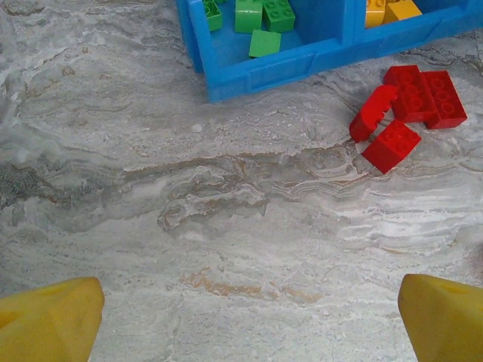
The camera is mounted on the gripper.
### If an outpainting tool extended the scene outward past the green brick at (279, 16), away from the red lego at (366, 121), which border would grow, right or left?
Left

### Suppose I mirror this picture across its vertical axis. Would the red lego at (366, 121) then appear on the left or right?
Left

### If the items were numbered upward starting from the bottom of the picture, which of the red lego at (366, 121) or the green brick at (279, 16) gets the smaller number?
The red lego

